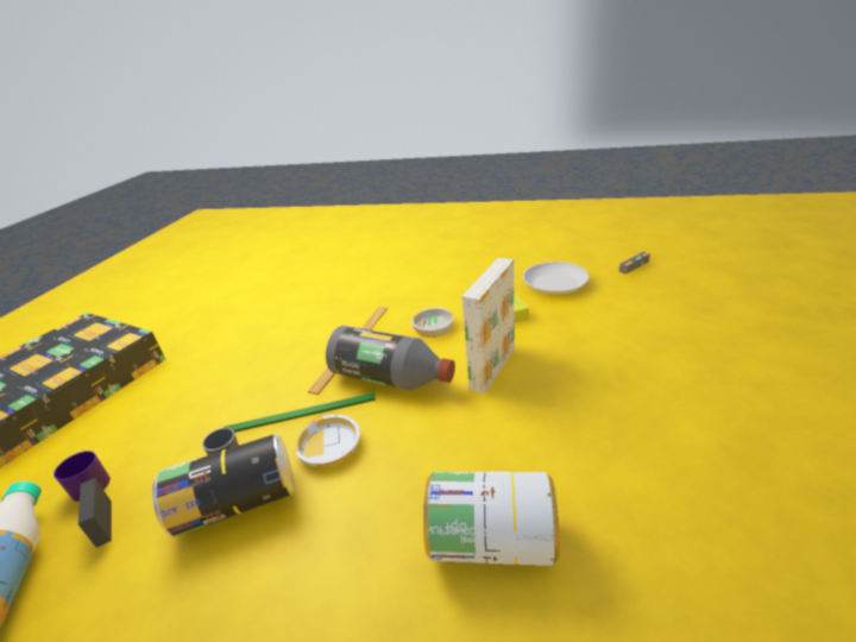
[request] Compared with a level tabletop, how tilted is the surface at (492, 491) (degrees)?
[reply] 4 degrees.
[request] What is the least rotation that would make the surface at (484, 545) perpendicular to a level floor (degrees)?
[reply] 18 degrees.
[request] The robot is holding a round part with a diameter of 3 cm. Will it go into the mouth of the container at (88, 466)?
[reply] Yes.
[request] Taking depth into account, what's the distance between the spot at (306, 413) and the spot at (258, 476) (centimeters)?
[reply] 15 cm.
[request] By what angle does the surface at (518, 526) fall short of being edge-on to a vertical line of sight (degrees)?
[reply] 44 degrees.
